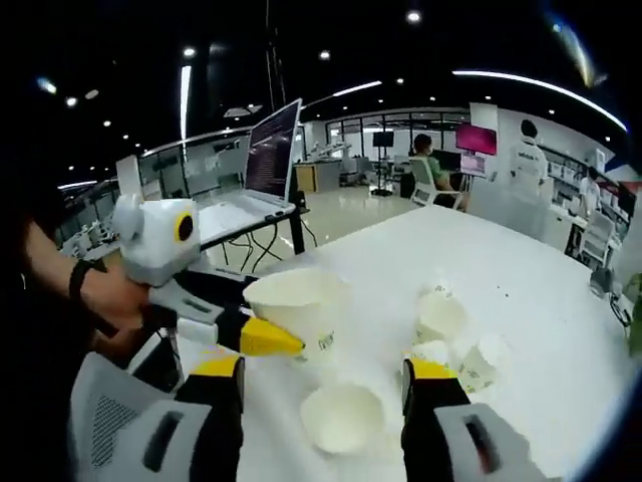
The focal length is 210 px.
| pixel (213, 165) observed depth | 4.39 meters. |
| the open laptop at (269, 151) z distance from camera | 0.48 meters. |
| straight-line distance the open laptop at (269, 151) to pixel (368, 137) | 5.44 meters. |
